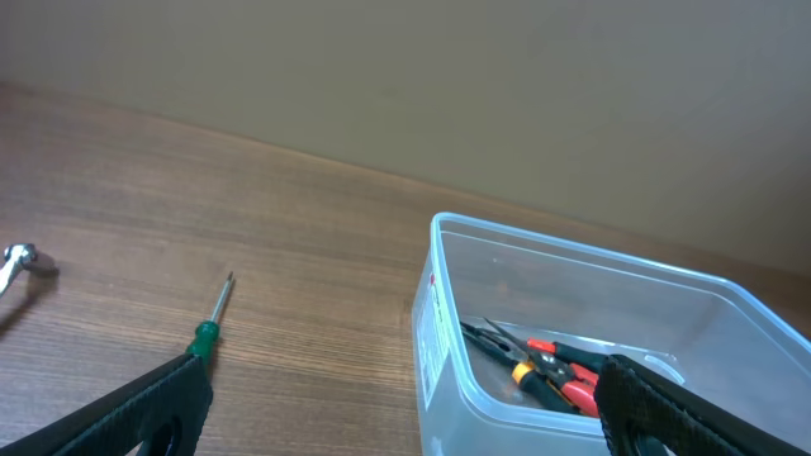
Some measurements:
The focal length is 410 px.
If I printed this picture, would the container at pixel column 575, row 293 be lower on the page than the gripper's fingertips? No.
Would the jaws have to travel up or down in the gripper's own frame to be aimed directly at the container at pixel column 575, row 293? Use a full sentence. In the end effector's frame, pointing straight at the container at pixel column 575, row 293 requires the gripper to move down.
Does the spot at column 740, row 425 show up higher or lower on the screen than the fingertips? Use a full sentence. In the 2D image, the spot at column 740, row 425 appears lower than the fingertips.
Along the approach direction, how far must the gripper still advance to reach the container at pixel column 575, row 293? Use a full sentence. In the gripper's forward direction, the gap from the tips to the container at pixel column 575, row 293 measures 24.7 cm.
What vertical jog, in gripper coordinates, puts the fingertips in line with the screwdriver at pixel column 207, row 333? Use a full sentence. The gripper's vertical error to the screwdriver at pixel column 207, row 333, expressed in its own frame, is 11.2 cm down.
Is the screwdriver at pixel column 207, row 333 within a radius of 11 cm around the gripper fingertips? no
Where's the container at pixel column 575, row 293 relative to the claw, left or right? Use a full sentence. Measured against the claw, the container at pixel column 575, row 293 lies right.
